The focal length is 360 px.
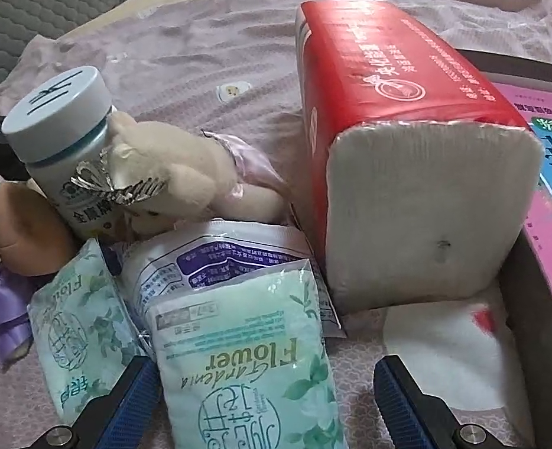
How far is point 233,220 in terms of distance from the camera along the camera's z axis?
0.477ft

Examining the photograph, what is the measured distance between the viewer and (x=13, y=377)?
139mm

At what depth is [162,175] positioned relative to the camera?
0.378 feet

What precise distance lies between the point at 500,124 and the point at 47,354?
0.621ft

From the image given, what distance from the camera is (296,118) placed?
0.262 m

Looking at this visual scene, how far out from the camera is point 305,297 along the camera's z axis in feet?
0.331

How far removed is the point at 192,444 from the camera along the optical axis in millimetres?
91

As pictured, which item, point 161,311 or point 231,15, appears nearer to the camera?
point 161,311

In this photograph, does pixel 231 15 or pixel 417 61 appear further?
pixel 231 15

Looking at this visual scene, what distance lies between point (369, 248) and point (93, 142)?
0.369ft

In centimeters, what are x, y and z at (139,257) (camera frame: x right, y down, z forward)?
(-5.2, 1.2, 13.2)

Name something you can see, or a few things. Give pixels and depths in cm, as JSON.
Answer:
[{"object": "pale blue lid", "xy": [69, 138], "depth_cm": 12.1}]

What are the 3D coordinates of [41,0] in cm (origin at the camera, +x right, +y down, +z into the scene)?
(-62.0, -63.2, 69.7)

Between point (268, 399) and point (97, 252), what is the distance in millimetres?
100

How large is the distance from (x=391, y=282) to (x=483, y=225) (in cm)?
4.3

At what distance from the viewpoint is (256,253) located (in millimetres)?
132

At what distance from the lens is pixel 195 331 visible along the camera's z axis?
10.0 centimetres

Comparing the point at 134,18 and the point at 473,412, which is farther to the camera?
the point at 134,18
